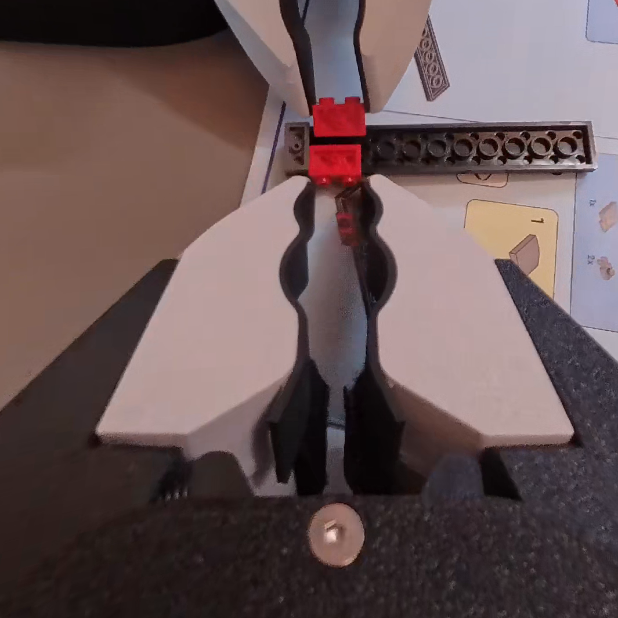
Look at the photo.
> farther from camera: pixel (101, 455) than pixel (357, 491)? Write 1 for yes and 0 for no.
0
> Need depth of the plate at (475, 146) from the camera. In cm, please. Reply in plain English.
About 13.8cm from the camera.
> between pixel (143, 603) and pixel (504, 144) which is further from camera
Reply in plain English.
Pixel (504, 144) lies farther out.
